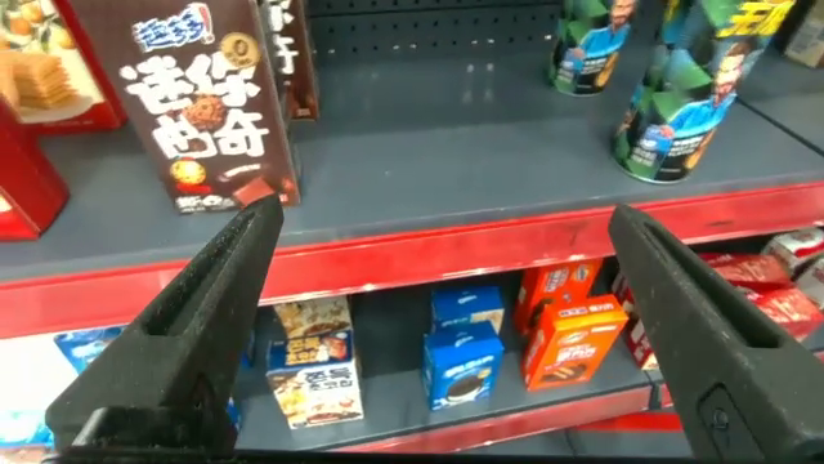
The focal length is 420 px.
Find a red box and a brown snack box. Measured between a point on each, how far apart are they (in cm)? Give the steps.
Red box: pixel (556, 282), depth ≈ 66.1 cm
Brown snack box: pixel (178, 49), depth ≈ 23.7 cm
Offset across the image ≈ 40.3 cm
Depth offset = 66.1 - 23.7 = 42.4 cm
Total distance = sqrt(offset across the image^2 + depth offset^2) = sqrt(40.3^2 + 42.4^2) = 58.5 cm
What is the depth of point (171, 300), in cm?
8.4
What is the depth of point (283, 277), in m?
0.304
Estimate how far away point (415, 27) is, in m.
0.503
